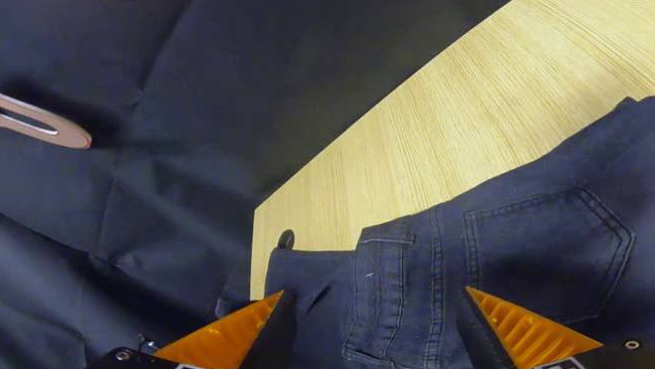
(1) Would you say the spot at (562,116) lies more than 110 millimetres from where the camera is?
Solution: yes
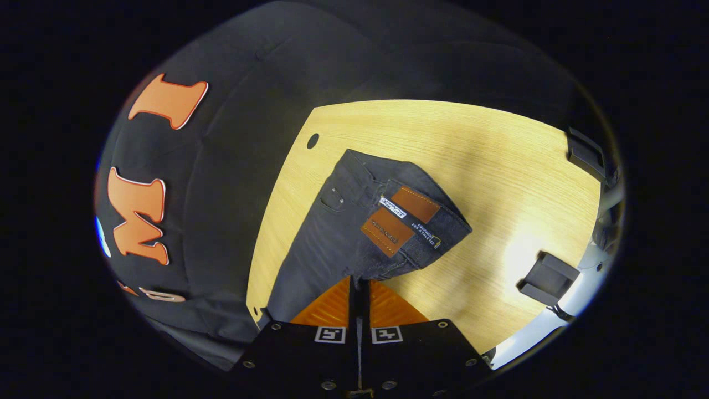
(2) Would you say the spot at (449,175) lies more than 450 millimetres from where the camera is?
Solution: no
